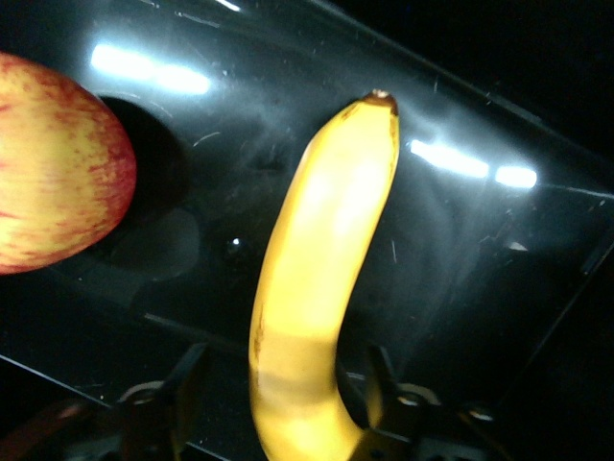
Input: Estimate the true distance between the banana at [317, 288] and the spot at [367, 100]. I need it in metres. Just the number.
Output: 0.069
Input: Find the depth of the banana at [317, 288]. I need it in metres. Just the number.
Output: 0.132
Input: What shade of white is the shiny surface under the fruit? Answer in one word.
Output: Black
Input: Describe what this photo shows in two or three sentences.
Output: A yellow banana and a red and yellow apple rest on a glossy black surface with scratches and bright light reflections. The apple is partly cut off by the left edge of the photo. Dark gripper parts are visible along the bottom.
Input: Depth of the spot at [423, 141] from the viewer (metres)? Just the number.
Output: 0.161
